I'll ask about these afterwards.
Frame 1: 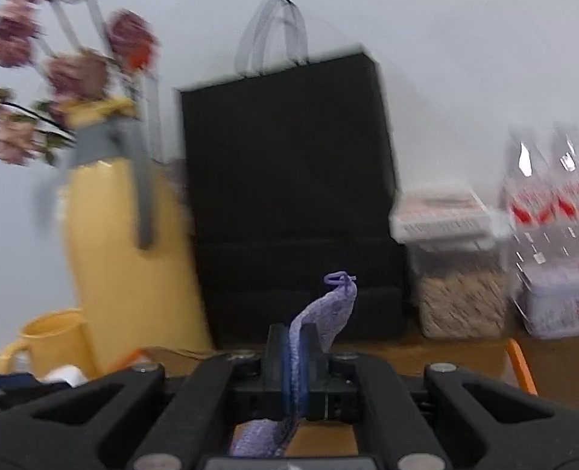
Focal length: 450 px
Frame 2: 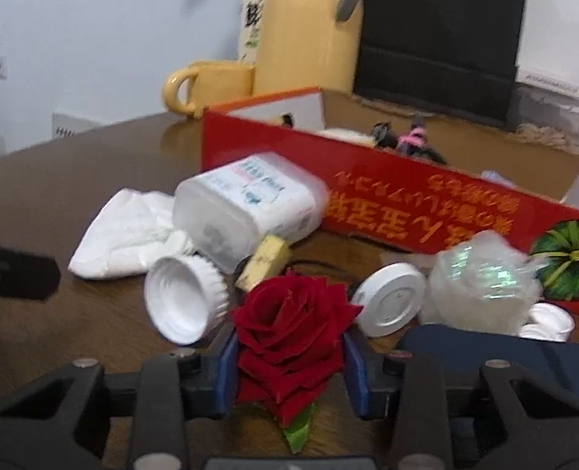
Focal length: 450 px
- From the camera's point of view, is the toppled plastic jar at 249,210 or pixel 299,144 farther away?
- pixel 299,144
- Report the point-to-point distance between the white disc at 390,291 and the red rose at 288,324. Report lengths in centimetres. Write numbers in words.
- nine centimetres
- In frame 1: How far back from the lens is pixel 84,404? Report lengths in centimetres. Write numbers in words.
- eight centimetres
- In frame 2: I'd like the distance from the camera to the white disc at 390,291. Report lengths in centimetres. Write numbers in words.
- twenty-one centimetres
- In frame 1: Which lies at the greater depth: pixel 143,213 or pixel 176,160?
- pixel 176,160
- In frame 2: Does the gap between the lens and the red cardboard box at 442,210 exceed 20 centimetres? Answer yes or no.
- yes
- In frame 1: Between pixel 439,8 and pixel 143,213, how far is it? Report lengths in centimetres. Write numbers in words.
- forty-four centimetres
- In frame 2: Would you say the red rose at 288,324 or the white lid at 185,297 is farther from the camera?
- the white lid
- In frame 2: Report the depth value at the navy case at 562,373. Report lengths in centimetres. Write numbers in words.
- sixteen centimetres
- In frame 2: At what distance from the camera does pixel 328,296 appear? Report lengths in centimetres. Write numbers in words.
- fourteen centimetres
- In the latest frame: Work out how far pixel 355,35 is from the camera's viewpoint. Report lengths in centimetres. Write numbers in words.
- fifty-five centimetres
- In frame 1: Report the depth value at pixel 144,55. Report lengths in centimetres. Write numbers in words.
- forty-one centimetres
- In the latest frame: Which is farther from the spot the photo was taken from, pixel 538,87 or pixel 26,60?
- pixel 26,60
